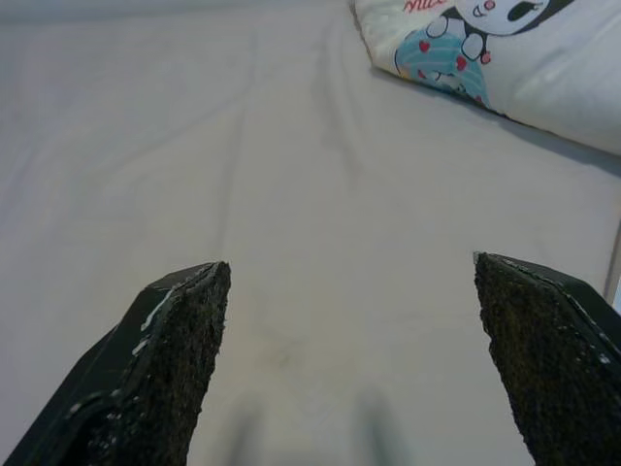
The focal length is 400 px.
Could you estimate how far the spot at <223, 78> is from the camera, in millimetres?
approximately 575 millimetres
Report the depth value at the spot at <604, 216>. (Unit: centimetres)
approximately 31.0 centimetres
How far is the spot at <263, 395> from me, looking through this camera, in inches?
approximately 9.9 inches
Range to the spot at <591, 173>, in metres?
approximately 0.341 metres
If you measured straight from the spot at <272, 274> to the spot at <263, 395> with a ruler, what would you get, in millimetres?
approximately 96 millimetres
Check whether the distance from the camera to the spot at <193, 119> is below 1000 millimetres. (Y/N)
Y
